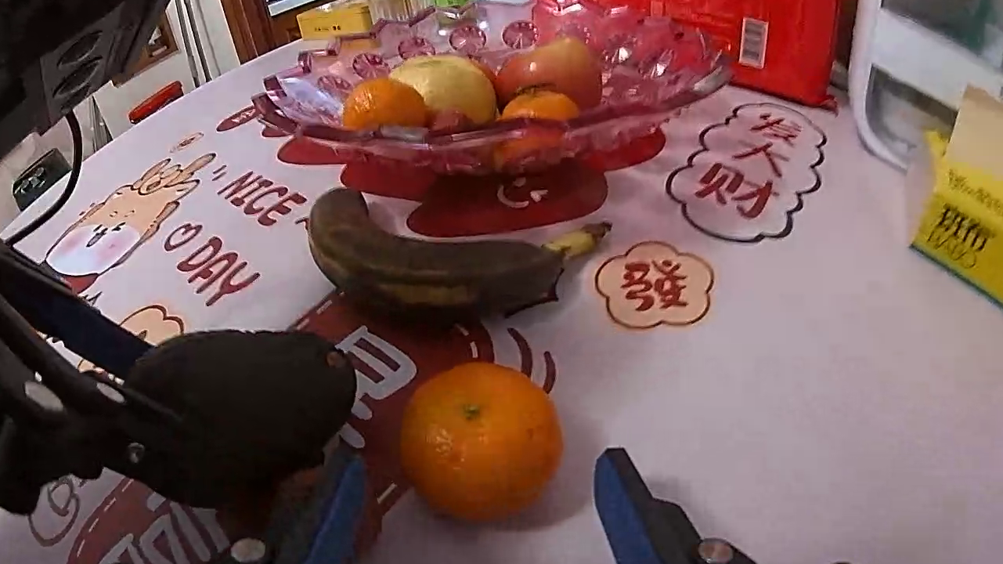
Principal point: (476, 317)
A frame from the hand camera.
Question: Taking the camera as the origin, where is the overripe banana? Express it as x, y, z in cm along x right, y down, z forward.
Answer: (-3.5, -2.2, 17.3)

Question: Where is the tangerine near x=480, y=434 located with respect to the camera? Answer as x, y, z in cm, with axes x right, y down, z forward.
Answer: (0.0, 2.5, 11.7)

